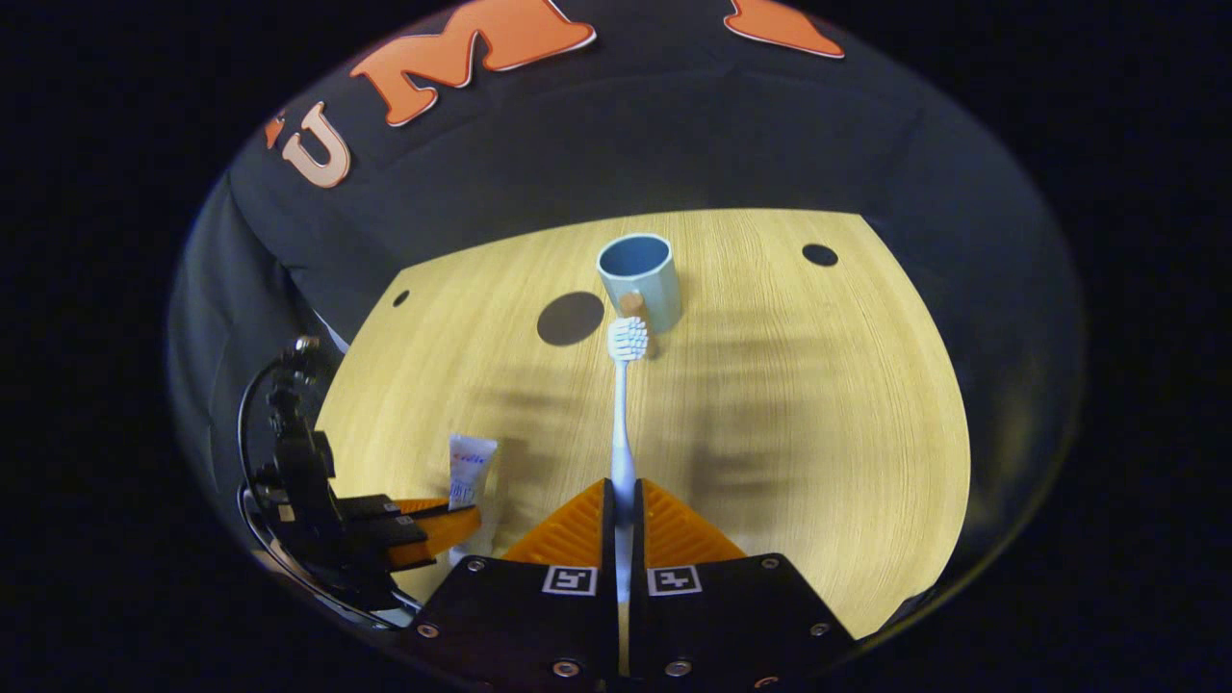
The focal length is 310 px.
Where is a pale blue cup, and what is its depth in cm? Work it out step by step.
Location: (635, 263)
Edges: (607, 291), (676, 277)
Span in the image = sqrt((676 - 607)^2 + (291 - 277)^2) = 70 px
Actual span: about 7.2 cm
Distance = focal length * actual span / span in the image = 310 * 7.2 / 70 = 31.9 cm
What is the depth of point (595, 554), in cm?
8.2
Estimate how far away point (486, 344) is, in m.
0.460
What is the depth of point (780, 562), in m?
0.061
